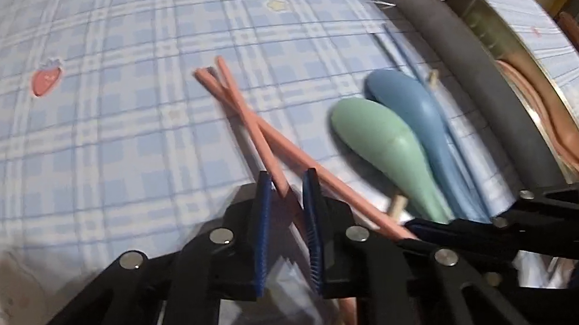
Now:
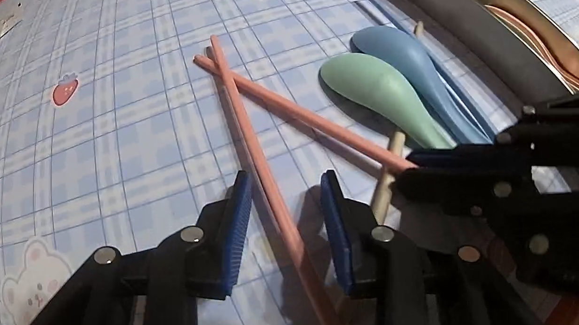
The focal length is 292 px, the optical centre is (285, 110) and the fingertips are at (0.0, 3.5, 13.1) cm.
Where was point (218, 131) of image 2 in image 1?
[214, 166]
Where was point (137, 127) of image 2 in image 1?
[124, 143]
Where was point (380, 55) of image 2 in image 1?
[394, 106]
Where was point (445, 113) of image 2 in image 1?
[448, 182]
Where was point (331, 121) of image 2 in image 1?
[334, 174]
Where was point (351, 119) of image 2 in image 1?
[355, 173]
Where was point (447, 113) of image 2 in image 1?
[449, 183]
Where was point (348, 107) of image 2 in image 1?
[352, 159]
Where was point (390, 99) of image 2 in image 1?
[397, 159]
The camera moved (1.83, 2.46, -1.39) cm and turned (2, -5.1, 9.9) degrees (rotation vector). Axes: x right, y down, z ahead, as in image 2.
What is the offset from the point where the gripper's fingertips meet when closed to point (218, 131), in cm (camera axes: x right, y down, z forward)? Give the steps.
Match in image 1: (214, 166)
Lens distortion: small
Corrected for the turn = (214, 166) rotated by (-2, 5.1, -9.9) degrees = (252, 185)
Shift in y = 185 − 131 = 54 px
Pixels from centre = 185 − 110 = 75 px
Depth = (focal length × move down − pixels from centre × move ahead) / shift = (292 × 2.46 − 75 × (-1.39)) / 54 = (718.32 − (-104.25)) / 54 = 822.57 / 54 = 15.2 cm
Right of the camera = (x − centre x) × depth / focal length = (218 − 285) × 15.2 / 292 = -3.5 cm
Down from the camera = (y − centre y) × depth / focal length = (131 − 110) × 15.2 / 292 = 1.1 cm
From the fingertips = (right, down, depth) − fingertips = (-3.5, 1.1, 15.2) − (0.0, 3.5, 13.1) = (-3.5, -2.4, 2.1) cm
Would closing now pinch that exact spot? no
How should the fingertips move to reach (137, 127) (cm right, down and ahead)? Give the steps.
Match in image 1: (124, 143)
Lens distortion: too large to triangulate
Depth by eye ≈ 14.8 cm
Right of the camera ≈ -8.3 cm
Down from the camera ≈ 1.0 cm
From the fingertips = (right, down, depth) − fingertips = (-8.3, 1.0, 14.8) − (0.0, 3.5, 13.1) = (-8.3, -2.5, 1.7) cm
Would closing now pinch that exact spot? no
